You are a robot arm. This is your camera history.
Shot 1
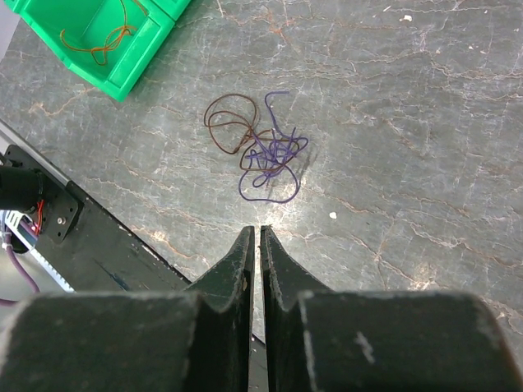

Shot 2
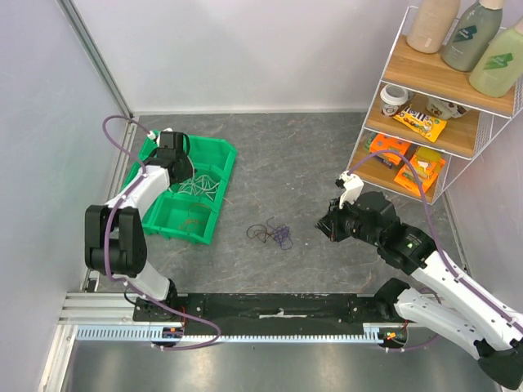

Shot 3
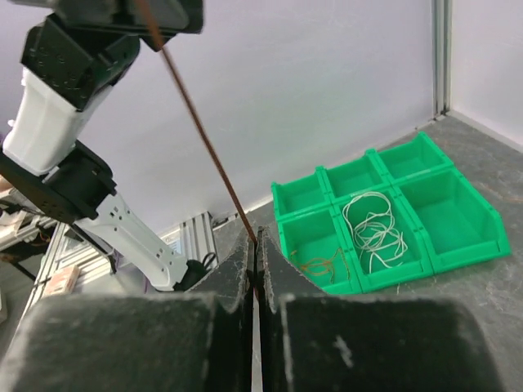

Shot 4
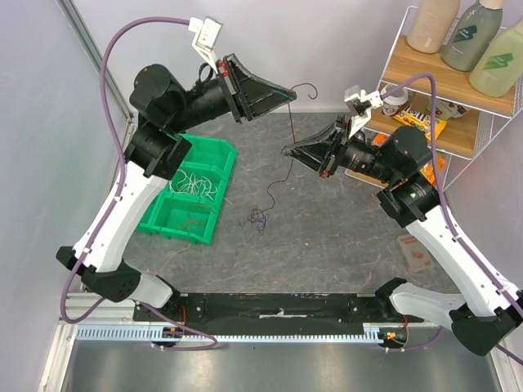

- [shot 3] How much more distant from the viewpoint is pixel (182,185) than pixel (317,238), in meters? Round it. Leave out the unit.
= 0.16
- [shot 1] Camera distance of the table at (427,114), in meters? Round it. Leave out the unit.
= 0.29
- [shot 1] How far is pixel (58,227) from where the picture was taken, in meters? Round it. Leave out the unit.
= 0.45
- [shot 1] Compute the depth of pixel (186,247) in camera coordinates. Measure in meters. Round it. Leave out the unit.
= 0.38
